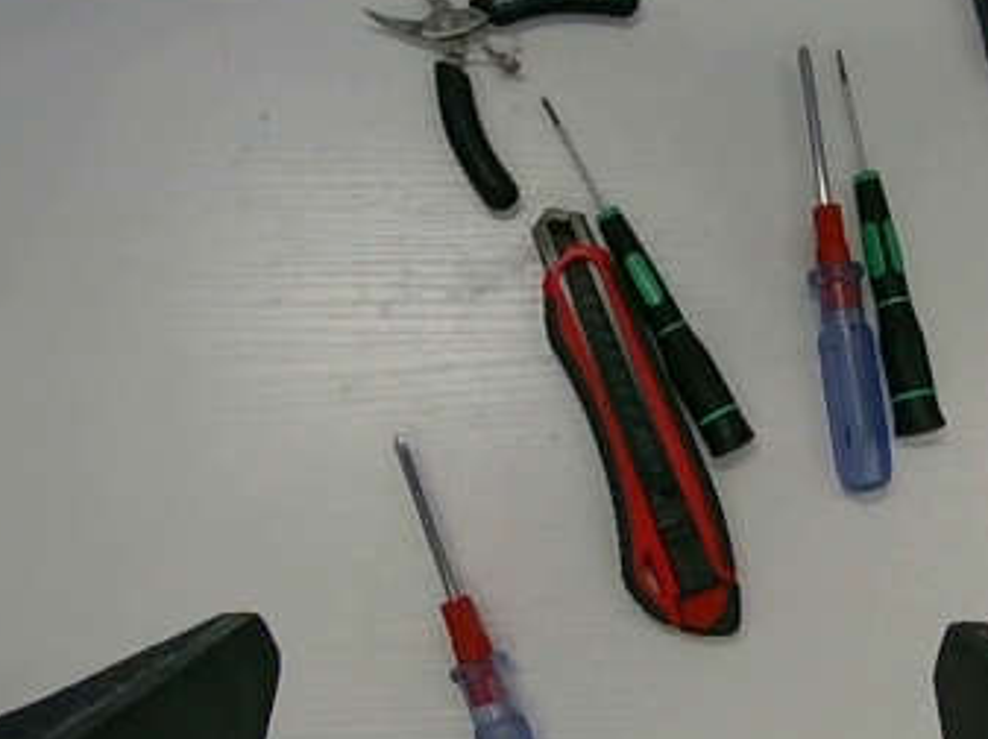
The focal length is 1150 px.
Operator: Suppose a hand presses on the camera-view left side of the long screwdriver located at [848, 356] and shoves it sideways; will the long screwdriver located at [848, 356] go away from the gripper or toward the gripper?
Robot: away from the gripper
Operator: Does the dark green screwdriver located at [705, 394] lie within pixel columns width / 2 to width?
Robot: yes
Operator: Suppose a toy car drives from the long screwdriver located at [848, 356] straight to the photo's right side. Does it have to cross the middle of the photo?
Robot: no
